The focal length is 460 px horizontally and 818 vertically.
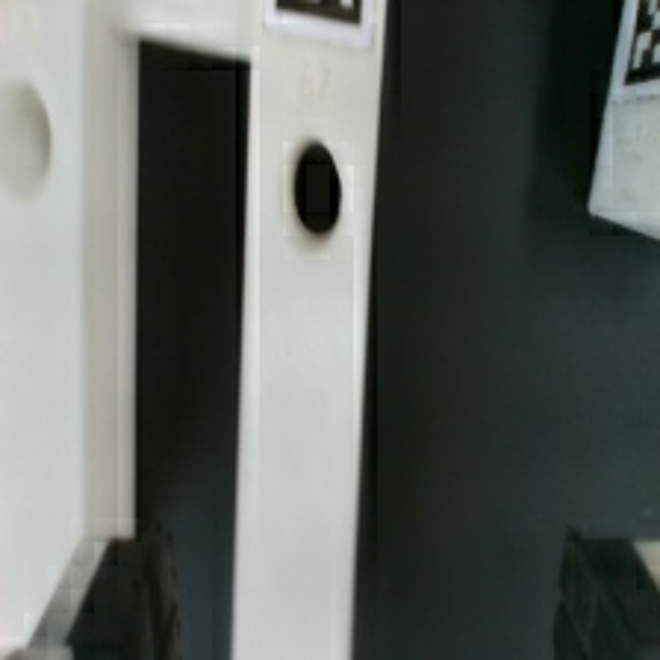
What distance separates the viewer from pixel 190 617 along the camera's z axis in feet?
0.508

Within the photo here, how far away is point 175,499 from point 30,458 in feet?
0.141

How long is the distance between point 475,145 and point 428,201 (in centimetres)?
1.6

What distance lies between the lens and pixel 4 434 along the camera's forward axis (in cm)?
11.9

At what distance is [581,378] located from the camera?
143 mm

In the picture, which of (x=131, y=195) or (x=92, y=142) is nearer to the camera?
(x=92, y=142)

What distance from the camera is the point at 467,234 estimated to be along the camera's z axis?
14.0 cm

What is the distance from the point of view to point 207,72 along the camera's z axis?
13.8 cm

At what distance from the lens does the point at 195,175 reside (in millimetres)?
141

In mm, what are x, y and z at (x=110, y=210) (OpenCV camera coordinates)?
(-61, -18, 128)

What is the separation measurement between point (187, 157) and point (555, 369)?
0.387 ft

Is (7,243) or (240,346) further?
(240,346)

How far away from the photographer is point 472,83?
13.6 cm

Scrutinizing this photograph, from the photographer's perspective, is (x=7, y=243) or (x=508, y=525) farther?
(x=508, y=525)

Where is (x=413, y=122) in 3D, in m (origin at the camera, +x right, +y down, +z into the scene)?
(0.023, -0.034, 0.138)

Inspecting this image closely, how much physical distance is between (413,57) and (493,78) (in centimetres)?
2.3

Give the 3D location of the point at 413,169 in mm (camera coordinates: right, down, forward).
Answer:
(24, -26, 139)

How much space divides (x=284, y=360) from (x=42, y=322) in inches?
2.38

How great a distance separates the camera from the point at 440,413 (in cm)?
14.6

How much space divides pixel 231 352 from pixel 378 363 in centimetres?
4.6

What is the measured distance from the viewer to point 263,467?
0.386 ft
